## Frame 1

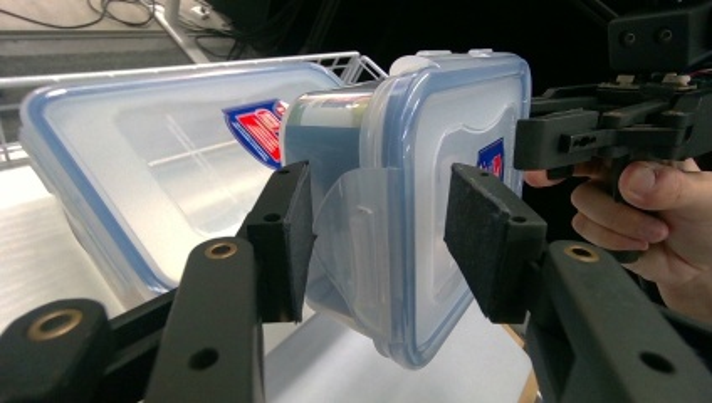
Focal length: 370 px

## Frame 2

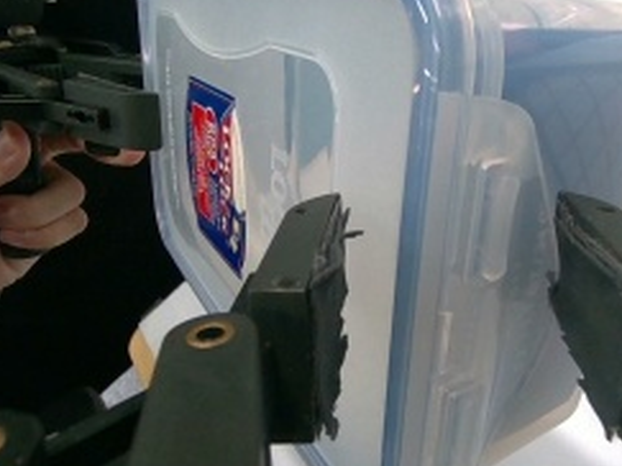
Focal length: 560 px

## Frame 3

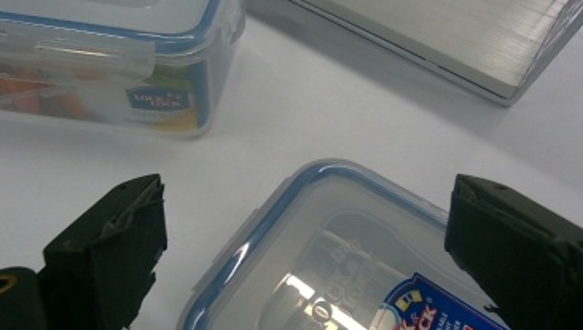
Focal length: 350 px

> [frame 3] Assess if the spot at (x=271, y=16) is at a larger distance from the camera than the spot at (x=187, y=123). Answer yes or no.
yes
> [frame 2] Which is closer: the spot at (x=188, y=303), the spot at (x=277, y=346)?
the spot at (x=277, y=346)
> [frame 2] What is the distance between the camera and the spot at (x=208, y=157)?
21.1 cm
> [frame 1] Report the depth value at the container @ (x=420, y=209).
12.4 cm
